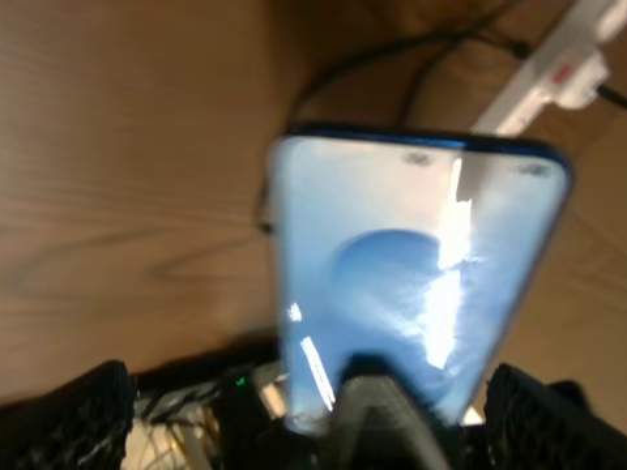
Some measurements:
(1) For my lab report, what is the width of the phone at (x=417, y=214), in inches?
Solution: 3.0 inches.
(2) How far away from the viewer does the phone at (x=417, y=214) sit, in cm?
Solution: 11.4 centimetres.
